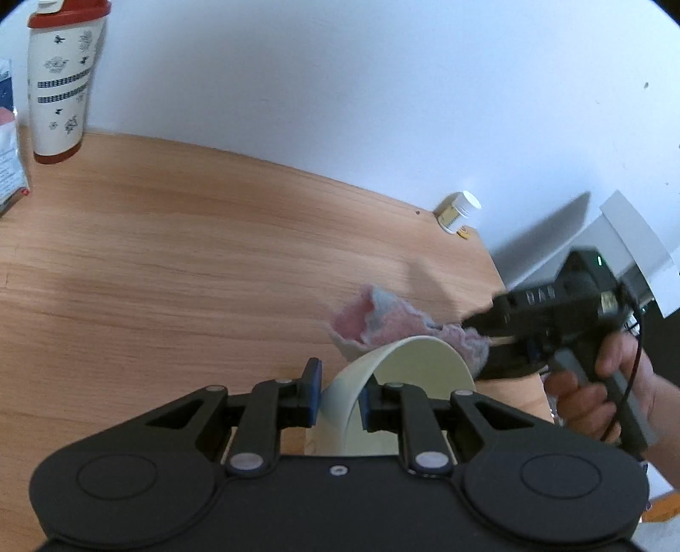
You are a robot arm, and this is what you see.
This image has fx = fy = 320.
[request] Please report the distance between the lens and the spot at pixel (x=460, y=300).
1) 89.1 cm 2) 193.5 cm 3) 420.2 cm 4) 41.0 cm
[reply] 4)
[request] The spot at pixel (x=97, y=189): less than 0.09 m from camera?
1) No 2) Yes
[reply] 1)
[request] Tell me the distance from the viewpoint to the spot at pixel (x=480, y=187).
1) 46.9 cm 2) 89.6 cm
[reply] 1)
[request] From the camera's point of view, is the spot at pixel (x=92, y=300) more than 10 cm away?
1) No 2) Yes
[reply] 2)
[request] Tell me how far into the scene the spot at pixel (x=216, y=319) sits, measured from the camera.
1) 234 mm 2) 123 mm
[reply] 1)
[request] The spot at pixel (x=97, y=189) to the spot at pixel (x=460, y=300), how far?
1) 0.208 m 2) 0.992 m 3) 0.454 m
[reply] 3)
